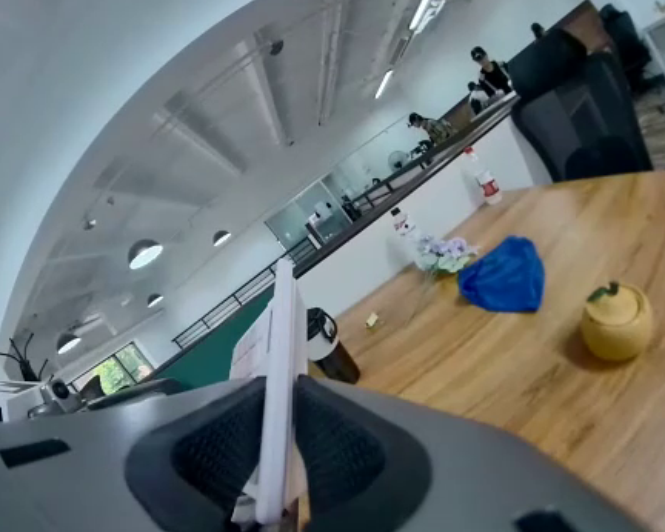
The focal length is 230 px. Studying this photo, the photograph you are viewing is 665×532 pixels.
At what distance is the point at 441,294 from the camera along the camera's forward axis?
588 mm

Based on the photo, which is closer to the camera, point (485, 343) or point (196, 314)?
point (485, 343)

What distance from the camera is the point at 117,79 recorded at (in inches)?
25.09

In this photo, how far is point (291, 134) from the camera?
16.800ft

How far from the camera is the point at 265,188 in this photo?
17.205 ft

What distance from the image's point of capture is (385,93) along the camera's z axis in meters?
5.051

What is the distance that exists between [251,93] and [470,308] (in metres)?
4.250

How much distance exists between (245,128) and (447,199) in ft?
14.512

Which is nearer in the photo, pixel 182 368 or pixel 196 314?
pixel 182 368

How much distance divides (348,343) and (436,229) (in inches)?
21.27

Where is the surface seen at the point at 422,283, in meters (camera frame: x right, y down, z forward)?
(0.268, 0.052, 0.693)

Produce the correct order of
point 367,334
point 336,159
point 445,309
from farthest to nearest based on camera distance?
point 336,159
point 367,334
point 445,309

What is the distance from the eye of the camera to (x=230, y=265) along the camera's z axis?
537.2 centimetres

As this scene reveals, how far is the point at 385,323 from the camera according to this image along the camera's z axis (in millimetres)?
632

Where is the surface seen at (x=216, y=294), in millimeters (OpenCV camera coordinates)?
(-2936, 744, 5412)

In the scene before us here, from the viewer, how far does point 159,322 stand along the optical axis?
522.6cm

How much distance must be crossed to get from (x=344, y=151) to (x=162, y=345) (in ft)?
23.513

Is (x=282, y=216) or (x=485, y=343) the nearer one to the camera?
(x=485, y=343)

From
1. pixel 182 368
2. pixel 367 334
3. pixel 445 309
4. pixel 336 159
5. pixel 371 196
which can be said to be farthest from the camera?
pixel 336 159

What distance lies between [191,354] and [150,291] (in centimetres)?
606.5

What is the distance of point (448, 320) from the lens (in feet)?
1.610

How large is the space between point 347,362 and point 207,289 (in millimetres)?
5841

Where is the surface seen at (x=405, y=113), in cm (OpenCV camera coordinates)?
(192.4, -370.3, 517.9)
